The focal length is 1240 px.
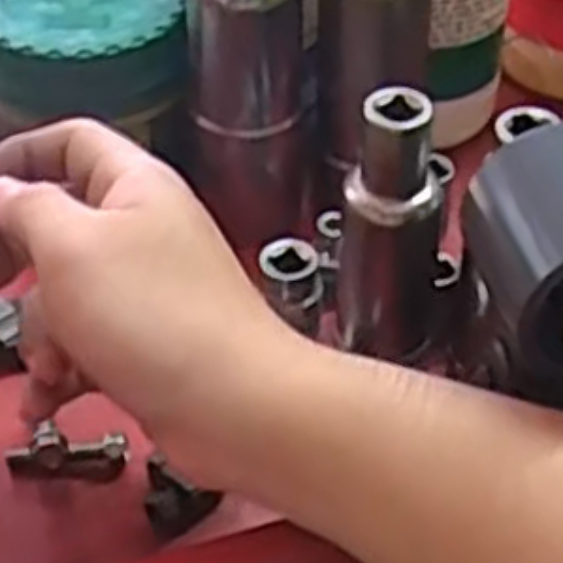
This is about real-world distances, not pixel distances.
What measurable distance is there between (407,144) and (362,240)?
0.048 metres

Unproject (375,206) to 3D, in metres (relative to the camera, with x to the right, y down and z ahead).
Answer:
(0.035, -0.028, 0.456)

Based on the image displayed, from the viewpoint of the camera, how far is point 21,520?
48.2 cm

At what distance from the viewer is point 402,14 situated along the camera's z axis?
531 mm

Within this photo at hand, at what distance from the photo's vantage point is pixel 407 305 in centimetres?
49.3

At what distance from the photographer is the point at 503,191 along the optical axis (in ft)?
1.255

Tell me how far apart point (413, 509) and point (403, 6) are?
0.836ft

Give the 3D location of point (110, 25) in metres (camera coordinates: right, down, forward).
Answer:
(-0.077, -0.115, 0.559)

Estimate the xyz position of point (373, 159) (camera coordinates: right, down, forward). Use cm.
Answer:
(3.3, -4.4, 44.4)

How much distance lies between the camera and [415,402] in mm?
357

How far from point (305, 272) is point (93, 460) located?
0.118 m

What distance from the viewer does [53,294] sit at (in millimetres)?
385

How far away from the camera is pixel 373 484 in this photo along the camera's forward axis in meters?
0.357

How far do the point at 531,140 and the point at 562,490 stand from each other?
113 millimetres

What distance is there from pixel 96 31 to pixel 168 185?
170mm

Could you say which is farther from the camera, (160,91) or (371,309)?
(160,91)

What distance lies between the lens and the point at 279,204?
0.589 m

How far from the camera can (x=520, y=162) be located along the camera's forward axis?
15.19 inches

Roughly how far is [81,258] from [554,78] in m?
0.365
